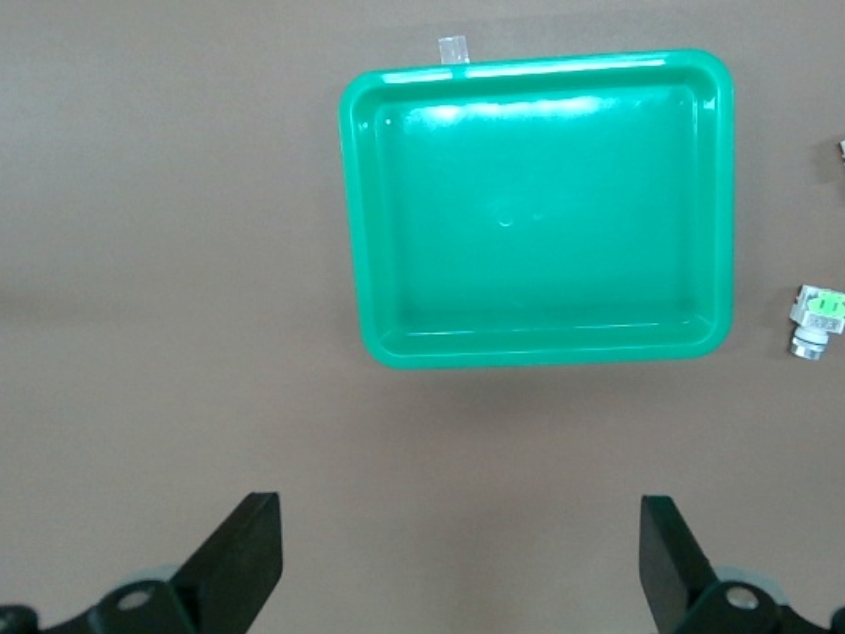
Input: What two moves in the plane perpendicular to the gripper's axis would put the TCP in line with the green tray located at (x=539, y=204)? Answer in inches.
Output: right 1.8 / up 3.7
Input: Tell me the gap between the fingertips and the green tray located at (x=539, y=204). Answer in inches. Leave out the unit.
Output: 16.4
